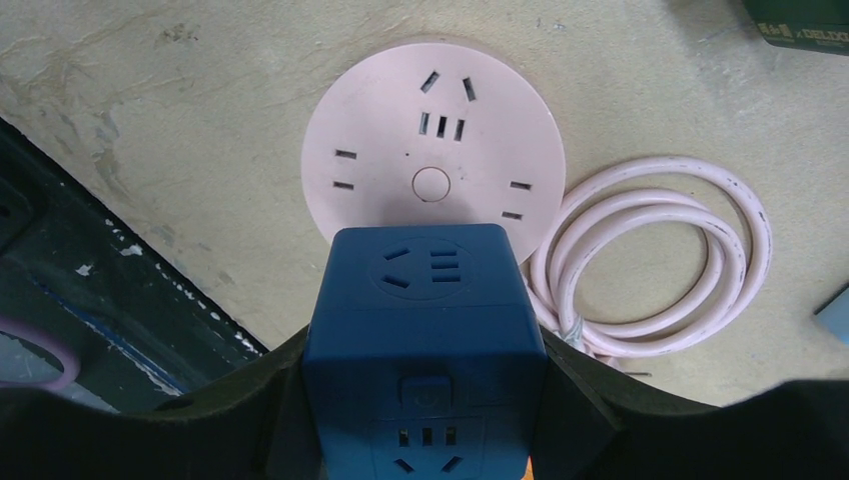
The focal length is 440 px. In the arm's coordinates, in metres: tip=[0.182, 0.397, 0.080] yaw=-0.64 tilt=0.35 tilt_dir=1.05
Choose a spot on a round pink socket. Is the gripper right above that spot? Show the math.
Round pink socket: at (435, 145)
Spot straight below the gripper: (427, 322)
Offset right in the image ≈ 0.001 m
Offset up in the image ≈ 0.052 m
Image right, in the arm's axes = (cos(yaw), sin(yaw)) = (cos(-0.64), sin(-0.64)) = (0.802, -0.597)
Image up, in the arm's axes = (-sin(yaw), cos(yaw)) = (0.597, 0.802)
Move = offset right × image right + offset up × image up = 0.001 × (0.802, -0.597) + 0.052 × (0.597, 0.802) = (0.032, 0.041) m
Target = tip + move = (0.182, 0.397) + (0.032, 0.041) = (0.214, 0.438) m
Length of the move = √(0.032² + 0.041²) = 0.052 m
Lined up (within 0.02 m)? 0.052 ≥ 0.02, so no
